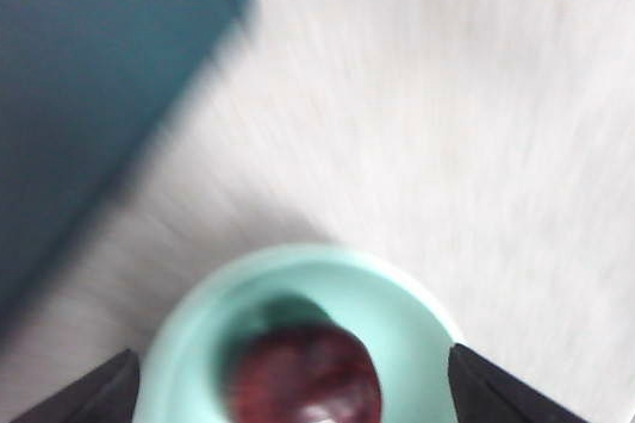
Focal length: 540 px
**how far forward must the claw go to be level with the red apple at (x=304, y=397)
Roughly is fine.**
0.05 meters

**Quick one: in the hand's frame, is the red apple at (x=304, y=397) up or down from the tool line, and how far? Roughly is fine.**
down: 0.05 meters

